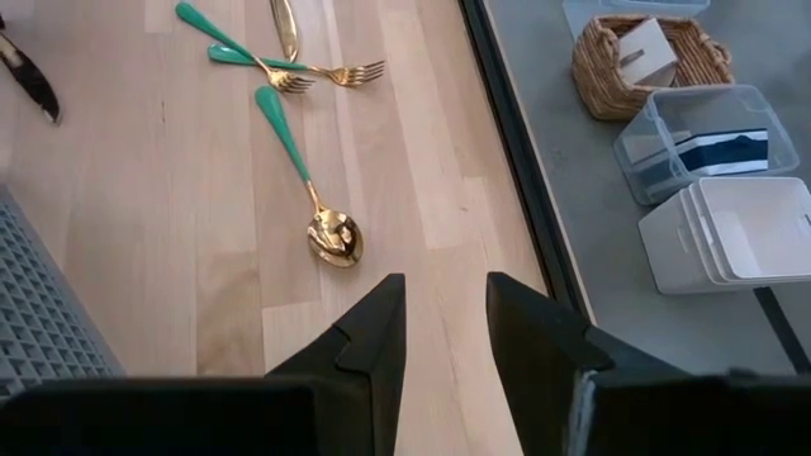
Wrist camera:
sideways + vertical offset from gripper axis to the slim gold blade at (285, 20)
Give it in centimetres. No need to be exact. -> left: 14cm and up: 11cm
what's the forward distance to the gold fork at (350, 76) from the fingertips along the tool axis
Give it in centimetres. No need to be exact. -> 34cm
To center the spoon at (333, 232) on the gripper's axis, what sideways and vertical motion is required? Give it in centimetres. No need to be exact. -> left: 7cm and down: 7cm
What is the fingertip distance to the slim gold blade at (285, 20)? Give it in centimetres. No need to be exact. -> 42cm
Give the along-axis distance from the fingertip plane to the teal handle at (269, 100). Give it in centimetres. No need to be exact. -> 31cm
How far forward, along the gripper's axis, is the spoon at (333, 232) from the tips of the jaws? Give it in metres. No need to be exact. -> 0.22m
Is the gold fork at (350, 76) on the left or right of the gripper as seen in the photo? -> left
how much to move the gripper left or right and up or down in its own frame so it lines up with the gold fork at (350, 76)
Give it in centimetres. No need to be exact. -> left: 6cm and up: 5cm
